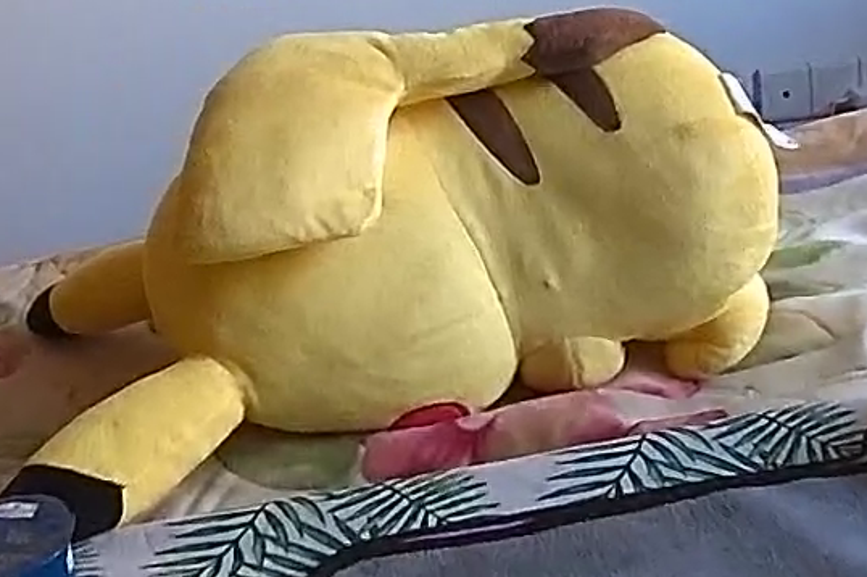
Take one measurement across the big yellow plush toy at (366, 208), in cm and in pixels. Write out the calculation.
Actual size ≈ 21.9 cm
Endpoints: (322, 34), (416, 406)
Size in the image = √((416 − 322)² + (406 − 34)²) = 384 px
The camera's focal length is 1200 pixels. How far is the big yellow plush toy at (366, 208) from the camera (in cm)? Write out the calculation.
Distance = focal length × actual size ÷ size in the image = 1200 × 21.9 ÷ 384 = 68.4 cm
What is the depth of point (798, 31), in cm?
168.7
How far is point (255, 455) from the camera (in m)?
0.67
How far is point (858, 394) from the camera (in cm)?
65.1
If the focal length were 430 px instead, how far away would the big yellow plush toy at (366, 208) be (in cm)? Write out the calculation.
Distance = focal length × actual size ÷ size in the image = 430 × 21.9 ÷ 384 = 24.5 cm
